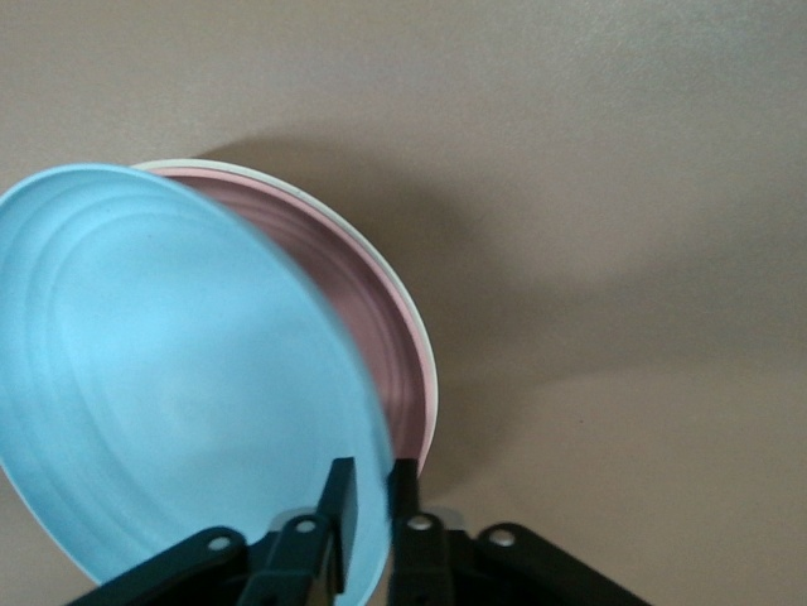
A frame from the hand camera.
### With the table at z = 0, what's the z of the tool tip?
7.3 cm

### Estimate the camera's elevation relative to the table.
20.5 cm

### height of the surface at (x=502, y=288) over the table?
0.0 cm

